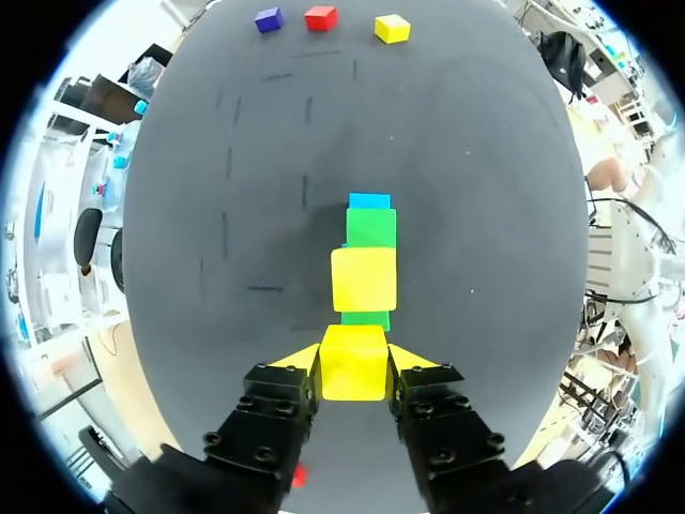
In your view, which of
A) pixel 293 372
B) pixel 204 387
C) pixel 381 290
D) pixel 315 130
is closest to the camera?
pixel 293 372

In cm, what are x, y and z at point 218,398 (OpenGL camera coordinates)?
(-17.1, -17.4, -21.0)

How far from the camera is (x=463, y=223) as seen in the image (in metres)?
0.189

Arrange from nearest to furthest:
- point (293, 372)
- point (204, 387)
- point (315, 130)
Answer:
point (293, 372) < point (315, 130) < point (204, 387)

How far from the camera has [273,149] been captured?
188 millimetres

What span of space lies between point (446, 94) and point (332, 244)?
0.205 m

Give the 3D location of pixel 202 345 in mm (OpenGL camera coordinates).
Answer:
(-173, -96, -204)

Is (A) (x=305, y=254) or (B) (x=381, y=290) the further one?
(A) (x=305, y=254)

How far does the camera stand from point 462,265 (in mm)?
192

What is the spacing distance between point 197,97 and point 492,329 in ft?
1.488

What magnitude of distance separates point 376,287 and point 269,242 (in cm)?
12.8

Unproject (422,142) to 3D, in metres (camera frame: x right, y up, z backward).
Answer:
(0.065, 0.112, -0.184)

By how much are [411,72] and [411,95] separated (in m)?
0.039

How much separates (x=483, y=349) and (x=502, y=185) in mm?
173

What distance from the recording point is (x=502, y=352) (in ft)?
0.652

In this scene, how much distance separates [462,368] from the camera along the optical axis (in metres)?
0.201

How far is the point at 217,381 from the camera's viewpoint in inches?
8.19

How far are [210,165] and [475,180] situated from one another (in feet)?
0.894

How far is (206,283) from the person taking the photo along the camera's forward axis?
0.199m

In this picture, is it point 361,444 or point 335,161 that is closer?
point 335,161

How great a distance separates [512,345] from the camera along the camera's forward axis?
198 mm

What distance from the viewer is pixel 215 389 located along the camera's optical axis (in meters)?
0.209

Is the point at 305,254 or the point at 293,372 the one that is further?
the point at 305,254
